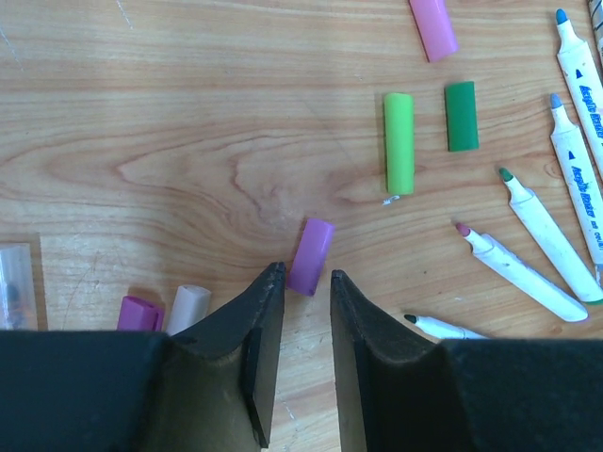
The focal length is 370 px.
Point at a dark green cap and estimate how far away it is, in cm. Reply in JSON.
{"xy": [462, 116], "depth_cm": 16.5}
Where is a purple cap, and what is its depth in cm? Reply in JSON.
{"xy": [312, 252], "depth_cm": 14.8}
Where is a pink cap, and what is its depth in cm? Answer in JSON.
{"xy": [432, 28], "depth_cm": 15.5}
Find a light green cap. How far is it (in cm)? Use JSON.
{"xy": [399, 141], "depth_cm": 15.4}
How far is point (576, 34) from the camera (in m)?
0.184
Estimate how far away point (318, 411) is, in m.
0.167
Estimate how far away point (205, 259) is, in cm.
14.1
